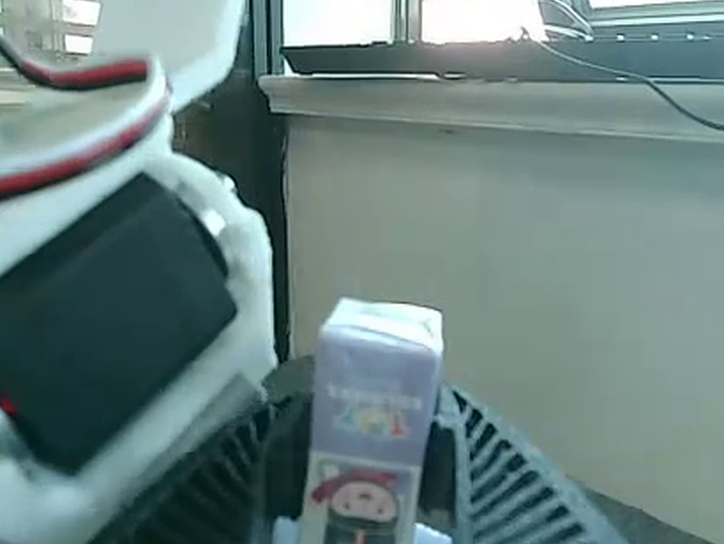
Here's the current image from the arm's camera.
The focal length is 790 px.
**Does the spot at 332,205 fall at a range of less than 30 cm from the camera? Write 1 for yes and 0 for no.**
0

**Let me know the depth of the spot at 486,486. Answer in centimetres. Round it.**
10 cm.

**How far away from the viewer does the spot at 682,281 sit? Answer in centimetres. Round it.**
44 cm.

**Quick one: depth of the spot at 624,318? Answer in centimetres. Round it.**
48 cm.

